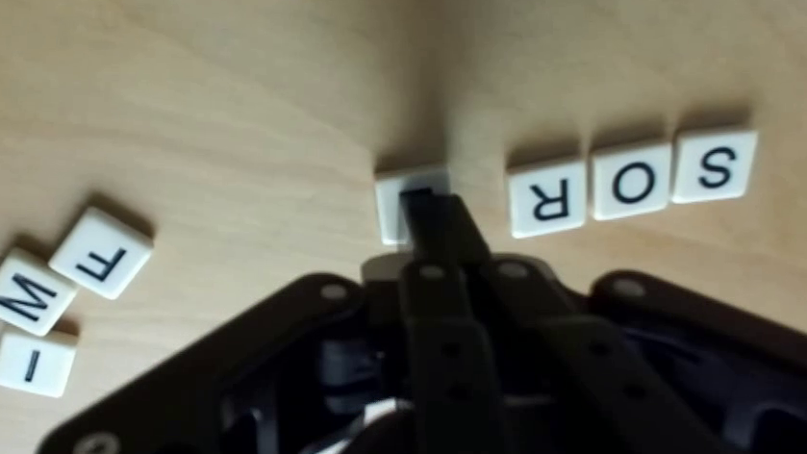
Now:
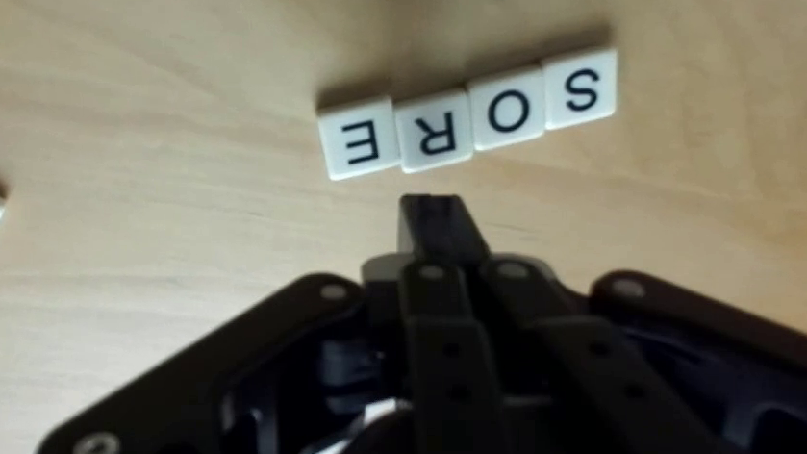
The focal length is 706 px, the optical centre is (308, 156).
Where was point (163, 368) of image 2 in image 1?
on the gripper
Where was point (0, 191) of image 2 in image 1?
[149, 233]
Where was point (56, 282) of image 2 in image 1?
[188, 324]
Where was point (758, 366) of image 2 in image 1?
on the gripper
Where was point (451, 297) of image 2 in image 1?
on the gripper
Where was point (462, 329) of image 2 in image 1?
on the gripper
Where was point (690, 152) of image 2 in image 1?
out of view
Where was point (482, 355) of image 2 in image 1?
on the gripper
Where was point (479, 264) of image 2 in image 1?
on the gripper
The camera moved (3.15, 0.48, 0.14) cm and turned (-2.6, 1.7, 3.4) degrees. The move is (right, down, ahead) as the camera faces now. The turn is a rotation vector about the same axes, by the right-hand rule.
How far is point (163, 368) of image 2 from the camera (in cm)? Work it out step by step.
Match in image 1: it moves with the camera, so can't triangulate
Depth by eye ≈ 10.1 cm
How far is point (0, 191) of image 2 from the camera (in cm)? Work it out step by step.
Match in image 1: (149, 233)
Lens distortion: small
Without the rotation = (149, 233) rotated by (2.6, -1.7, -3.4) degrees = (131, 211)
Disparity in x = 131 - 0 = 131 px
Pixels from centre = 131 - 308 = -177 px
Depth = (focal length * move right - pixels from centre * move ahead) / disparity = (706 * 3.15 - (-177) * 0.14) / 131 = (2223.9 - (-24.78)) / 131 = 2248.68 / 131 = 17.2 cm
